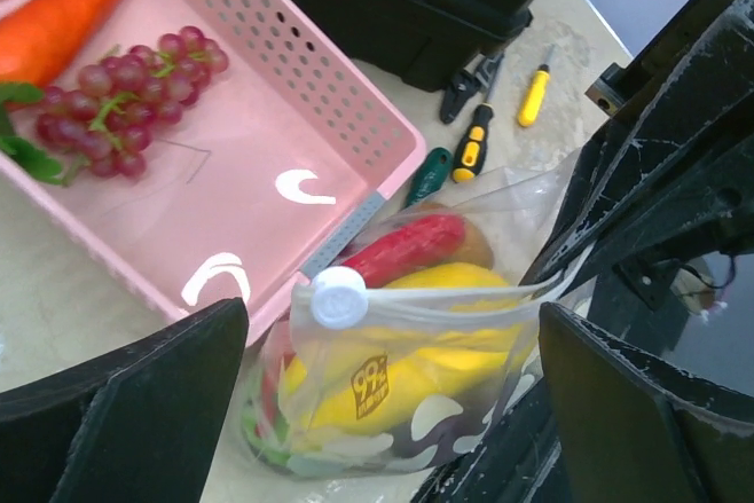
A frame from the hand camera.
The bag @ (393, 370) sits 0.072 m from the gripper's fingertips.
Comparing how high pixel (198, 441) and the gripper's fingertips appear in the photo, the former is lower.
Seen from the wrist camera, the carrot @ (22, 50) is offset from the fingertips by 0.229 m left.
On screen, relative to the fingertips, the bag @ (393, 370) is lower.
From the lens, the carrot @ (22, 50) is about 0.293 m away.
